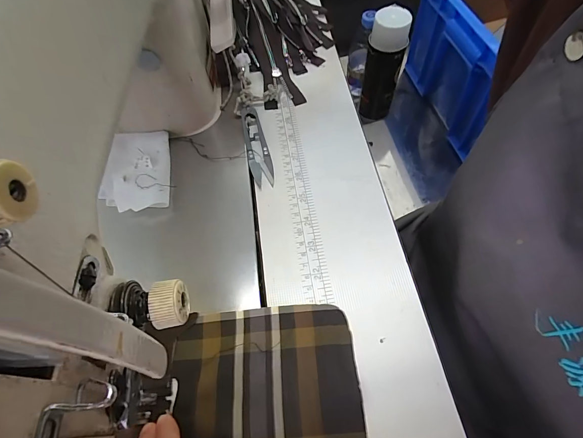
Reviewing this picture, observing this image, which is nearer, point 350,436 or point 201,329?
point 350,436

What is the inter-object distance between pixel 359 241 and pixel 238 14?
0.358 metres

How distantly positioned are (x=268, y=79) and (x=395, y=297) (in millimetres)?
279

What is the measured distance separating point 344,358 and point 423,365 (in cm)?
5.5

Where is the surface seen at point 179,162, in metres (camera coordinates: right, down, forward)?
(-0.113, -0.057, 0.335)

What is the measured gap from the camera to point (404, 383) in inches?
9.31

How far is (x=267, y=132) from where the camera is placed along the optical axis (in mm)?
359

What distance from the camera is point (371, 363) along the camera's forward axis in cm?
24.2

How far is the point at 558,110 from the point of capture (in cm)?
19.8

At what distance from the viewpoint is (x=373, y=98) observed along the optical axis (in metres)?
0.675

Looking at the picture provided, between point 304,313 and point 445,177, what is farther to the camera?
point 445,177

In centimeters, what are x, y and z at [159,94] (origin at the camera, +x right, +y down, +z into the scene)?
(-12.5, -11.8, 31.4)

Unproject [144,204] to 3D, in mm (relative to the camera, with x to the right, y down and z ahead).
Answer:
(-134, -13, 303)

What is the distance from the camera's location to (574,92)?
0.191 m

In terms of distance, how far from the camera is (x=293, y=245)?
0.291 meters

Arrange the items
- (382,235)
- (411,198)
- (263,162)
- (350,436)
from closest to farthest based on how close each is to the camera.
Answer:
1. (350,436)
2. (382,235)
3. (263,162)
4. (411,198)

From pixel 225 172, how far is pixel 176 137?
0.076 m

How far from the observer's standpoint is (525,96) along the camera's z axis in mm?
224

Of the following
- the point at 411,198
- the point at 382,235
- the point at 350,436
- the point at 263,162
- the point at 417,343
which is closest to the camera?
the point at 350,436

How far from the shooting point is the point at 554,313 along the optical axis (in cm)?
18.8

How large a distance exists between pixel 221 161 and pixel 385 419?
0.260 m

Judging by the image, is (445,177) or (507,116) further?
(445,177)

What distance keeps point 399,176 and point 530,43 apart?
0.408 m
